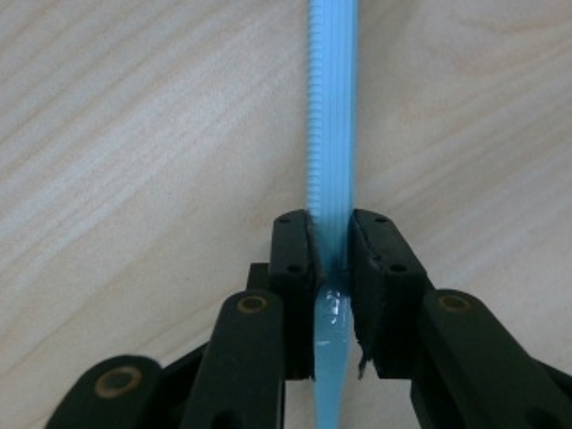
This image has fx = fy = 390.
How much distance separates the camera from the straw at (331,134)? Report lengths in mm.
Close to 86 mm.

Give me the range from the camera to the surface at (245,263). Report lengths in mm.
I'd estimate 123 mm.

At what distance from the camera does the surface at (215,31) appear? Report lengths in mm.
Its depth is about 117 mm.

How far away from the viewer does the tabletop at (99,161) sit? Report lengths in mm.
121 mm or so.

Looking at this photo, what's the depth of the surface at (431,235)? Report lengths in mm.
It's 121 mm away.

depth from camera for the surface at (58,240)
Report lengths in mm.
123 mm.

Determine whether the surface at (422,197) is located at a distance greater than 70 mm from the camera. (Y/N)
Y.

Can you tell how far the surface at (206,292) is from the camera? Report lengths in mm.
Around 124 mm.

